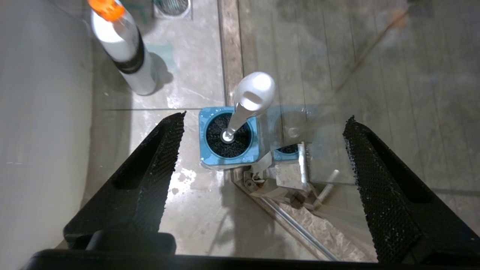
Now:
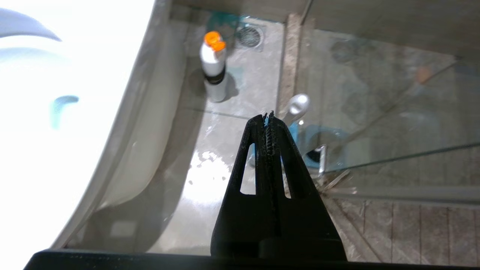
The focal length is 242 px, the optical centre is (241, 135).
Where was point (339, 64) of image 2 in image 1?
[289, 23]
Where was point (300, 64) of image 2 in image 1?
[243, 29]
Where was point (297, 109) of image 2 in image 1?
[254, 101]
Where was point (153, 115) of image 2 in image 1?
[46, 133]
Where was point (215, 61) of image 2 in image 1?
[119, 39]
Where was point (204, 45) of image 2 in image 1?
[94, 15]
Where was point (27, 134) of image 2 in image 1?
out of view
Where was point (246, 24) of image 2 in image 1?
out of view
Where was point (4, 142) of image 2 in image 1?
out of view
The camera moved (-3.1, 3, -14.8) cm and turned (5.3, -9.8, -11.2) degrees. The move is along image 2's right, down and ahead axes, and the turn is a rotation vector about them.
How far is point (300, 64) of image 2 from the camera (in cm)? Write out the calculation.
In image 1: (243, 29)
Lens distortion: small
With the camera's turn undone = (243, 29) rotated by (-5.3, 9.8, 11.2) degrees = (302, 59)
Disparity in y = 59 - 64 = -5 px, too small to triangulate
Depth ~ 74.9 cm
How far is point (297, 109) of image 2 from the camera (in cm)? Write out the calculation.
In image 1: (254, 101)
Lens distortion: small
With the camera's turn undone = (254, 101) rotated by (-5.3, 9.8, 11.2) degrees = (300, 130)
Disparity in y = 130 - 109 = 21 px
Pixels from centre = 130 - 135 = -5 px
Depth = (focal length * move down - pixels from centre * move ahead) / disparity = (242 * 3 - (-5) * (-14.8)) / 21 = (726 - 74) / 21 = 652 / 21 = 31.0 cm
